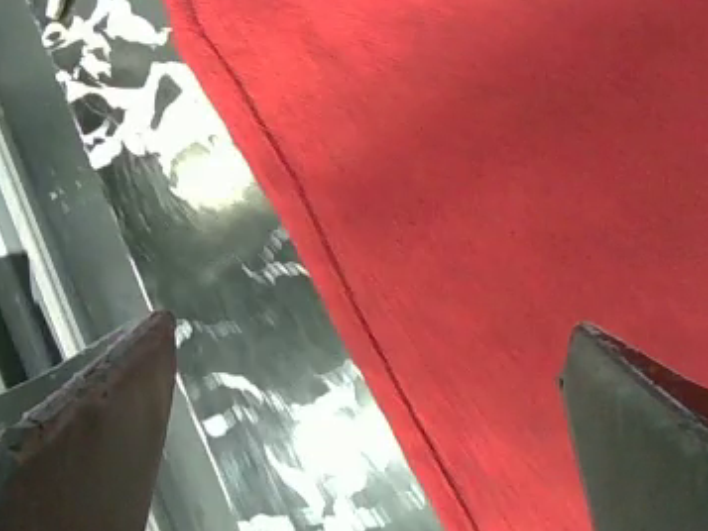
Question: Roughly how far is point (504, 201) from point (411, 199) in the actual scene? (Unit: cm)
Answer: Straight line: 2.6 cm.

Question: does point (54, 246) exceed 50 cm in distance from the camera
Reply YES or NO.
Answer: NO.

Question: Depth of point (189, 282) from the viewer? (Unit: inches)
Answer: Depth: 9.4 in.

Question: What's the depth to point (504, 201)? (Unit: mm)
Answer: Roughly 206 mm.

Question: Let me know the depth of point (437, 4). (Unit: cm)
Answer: 20.5 cm, roughly.

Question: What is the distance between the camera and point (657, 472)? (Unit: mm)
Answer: Looks like 99 mm.

